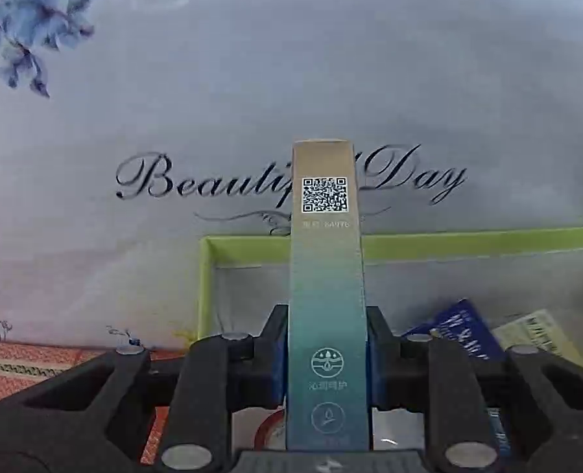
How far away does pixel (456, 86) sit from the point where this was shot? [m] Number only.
0.203
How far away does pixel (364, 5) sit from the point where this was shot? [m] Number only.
0.176
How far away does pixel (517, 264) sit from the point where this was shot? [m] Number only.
0.276
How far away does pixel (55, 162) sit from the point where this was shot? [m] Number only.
0.208
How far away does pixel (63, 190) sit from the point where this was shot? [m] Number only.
0.220
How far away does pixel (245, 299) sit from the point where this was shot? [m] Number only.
0.274
